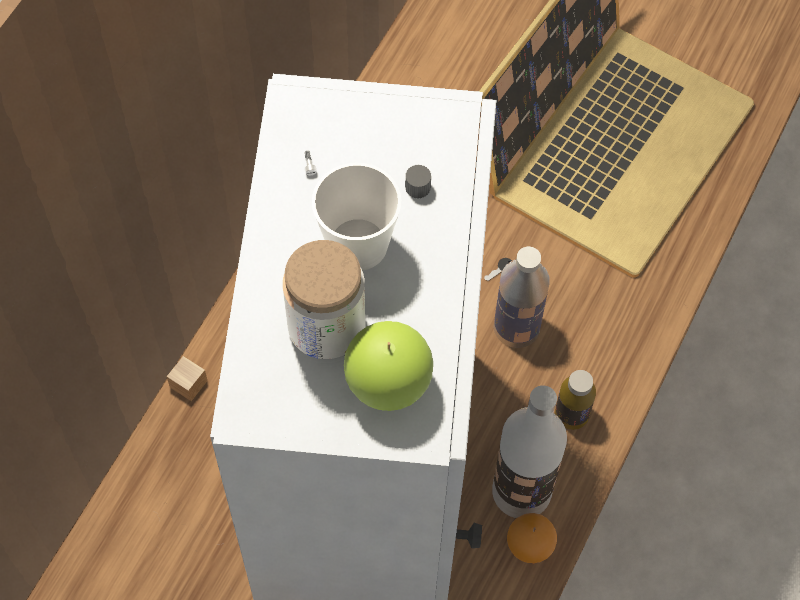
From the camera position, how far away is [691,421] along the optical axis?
9.667 ft

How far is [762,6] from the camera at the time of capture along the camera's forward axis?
2.355 metres

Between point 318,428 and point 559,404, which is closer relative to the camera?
point 318,428

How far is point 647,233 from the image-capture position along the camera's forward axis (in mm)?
2166

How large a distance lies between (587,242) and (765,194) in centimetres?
112.5

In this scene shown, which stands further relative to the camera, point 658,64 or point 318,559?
point 658,64

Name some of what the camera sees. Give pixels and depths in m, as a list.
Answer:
- bottle (529, 456): 1.816 m
- cap (418, 181): 1.501 m

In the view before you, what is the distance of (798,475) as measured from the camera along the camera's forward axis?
9.516 ft

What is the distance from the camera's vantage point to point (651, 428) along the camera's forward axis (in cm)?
293.9

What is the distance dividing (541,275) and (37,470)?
38.59 inches

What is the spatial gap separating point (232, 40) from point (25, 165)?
57.1 cm

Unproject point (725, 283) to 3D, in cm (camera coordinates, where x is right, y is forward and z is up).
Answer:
(63.5, 307.7, 3.2)

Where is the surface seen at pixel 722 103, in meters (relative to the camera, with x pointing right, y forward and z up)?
(0.463, 2.262, 0.282)

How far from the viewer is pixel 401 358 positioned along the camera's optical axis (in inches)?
53.69

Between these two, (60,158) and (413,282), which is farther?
(60,158)

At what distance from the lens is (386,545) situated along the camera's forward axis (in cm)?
161.7

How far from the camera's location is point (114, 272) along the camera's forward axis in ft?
8.055

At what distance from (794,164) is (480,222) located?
1.852m
